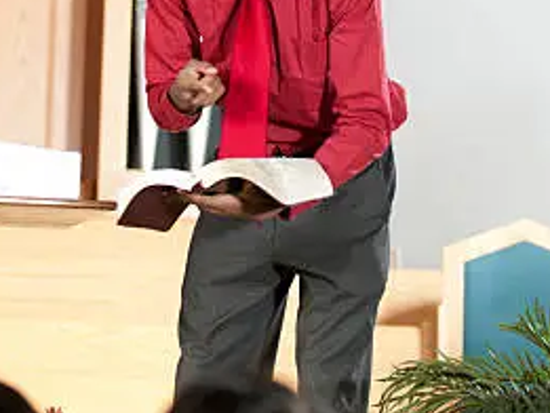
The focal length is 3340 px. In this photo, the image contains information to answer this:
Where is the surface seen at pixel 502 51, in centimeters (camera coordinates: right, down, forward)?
(96, -66, 1417)

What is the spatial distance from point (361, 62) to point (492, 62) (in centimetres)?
781

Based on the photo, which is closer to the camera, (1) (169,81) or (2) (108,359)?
(1) (169,81)

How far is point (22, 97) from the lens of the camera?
12479 millimetres

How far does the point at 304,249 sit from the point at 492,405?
1750 mm

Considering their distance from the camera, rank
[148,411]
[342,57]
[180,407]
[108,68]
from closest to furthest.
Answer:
1. [180,407]
2. [342,57]
3. [148,411]
4. [108,68]

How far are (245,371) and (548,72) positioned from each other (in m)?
7.90

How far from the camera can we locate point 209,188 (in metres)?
5.99

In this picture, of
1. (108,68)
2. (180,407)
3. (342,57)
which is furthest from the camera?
(108,68)

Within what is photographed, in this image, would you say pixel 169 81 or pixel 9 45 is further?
pixel 9 45

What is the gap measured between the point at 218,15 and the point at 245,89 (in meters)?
0.25

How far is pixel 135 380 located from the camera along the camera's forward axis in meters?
9.95

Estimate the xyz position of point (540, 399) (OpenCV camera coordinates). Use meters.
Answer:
(0.64, 0.47, 8.11)

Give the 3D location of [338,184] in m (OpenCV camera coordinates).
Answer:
(0.12, -0.04, 6.26)

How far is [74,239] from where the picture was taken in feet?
35.1

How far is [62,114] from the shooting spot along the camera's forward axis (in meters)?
12.5

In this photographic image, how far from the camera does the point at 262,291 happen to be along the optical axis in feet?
21.2

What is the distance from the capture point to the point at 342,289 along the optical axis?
644 centimetres

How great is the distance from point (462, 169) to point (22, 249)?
377 centimetres

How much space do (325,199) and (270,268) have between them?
200mm

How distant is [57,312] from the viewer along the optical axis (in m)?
10.5

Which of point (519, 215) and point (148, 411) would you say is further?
point (519, 215)

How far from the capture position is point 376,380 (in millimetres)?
9886
